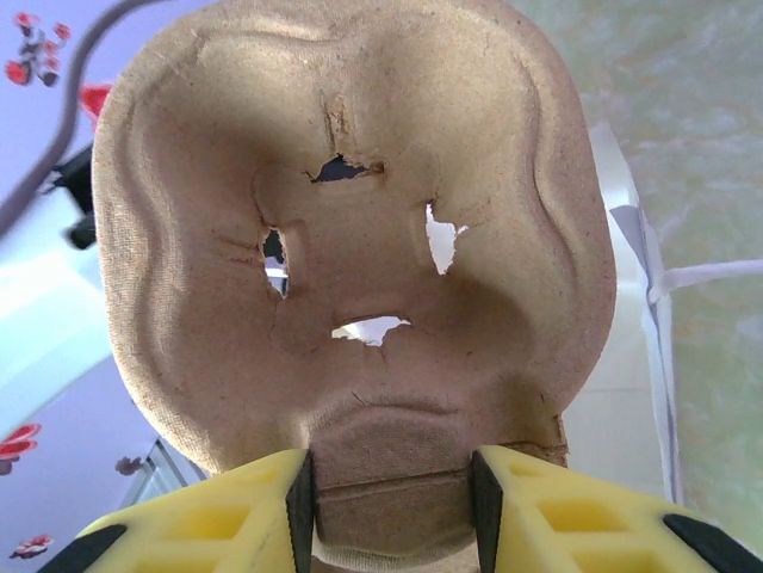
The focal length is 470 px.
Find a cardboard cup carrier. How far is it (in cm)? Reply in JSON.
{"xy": [477, 155], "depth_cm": 10.0}
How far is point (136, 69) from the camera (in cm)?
8.5
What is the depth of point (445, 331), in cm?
11.0
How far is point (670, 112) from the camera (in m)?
0.410
